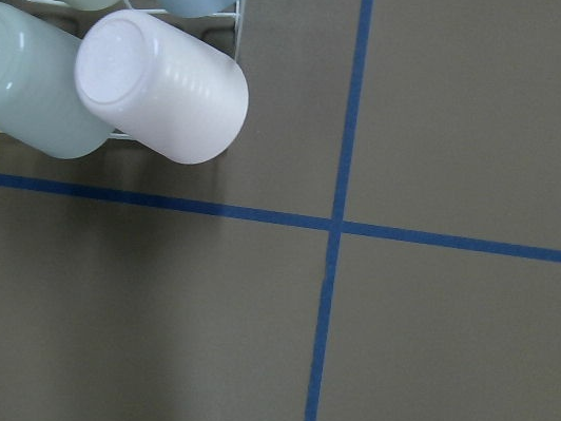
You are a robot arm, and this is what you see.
**The white cup at (x=162, y=88) — how wide is it in reality? Answer in a sentence.**
That'd be about 6.1 cm.

**how long is the thing, the white cup at (x=162, y=88)
Tell me briefly.**
Somewhere around 10.0 cm.

